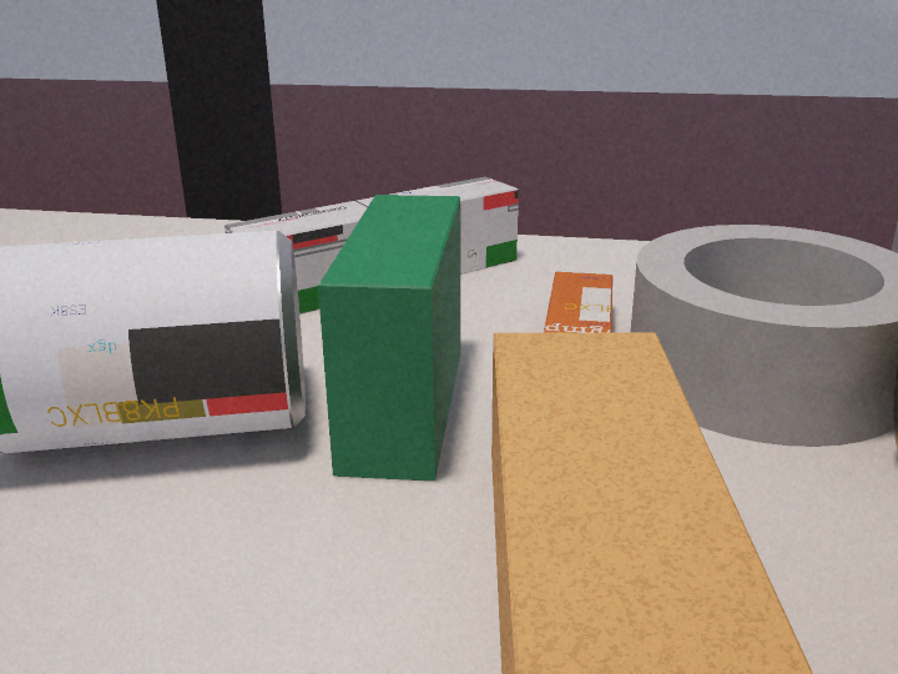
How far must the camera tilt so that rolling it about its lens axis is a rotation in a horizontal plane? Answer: 65°
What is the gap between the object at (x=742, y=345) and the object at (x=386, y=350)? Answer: 7.3 cm
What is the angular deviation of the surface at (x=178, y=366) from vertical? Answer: 10°
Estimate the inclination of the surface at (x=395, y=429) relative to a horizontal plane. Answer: 90°
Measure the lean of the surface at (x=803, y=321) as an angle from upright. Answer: 88°
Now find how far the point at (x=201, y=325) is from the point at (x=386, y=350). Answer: 6.3 cm
